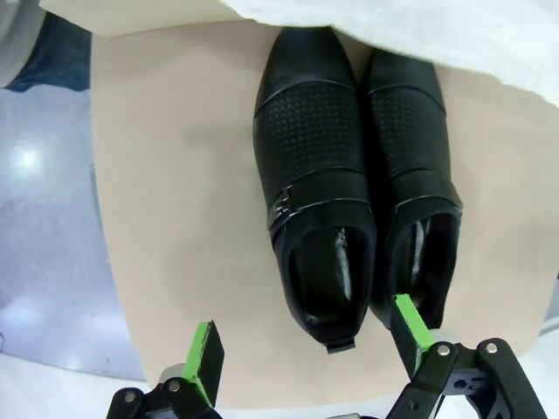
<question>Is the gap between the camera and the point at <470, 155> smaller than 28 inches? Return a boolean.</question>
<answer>True</answer>
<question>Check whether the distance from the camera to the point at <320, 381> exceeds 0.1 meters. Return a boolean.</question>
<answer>True</answer>
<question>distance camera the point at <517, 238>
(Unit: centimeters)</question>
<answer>~32.3 centimeters</answer>
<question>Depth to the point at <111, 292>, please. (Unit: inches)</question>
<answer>~48.3 inches</answer>
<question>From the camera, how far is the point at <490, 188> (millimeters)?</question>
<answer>~303 millimeters</answer>
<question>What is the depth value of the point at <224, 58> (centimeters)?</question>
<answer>~25.3 centimeters</answer>
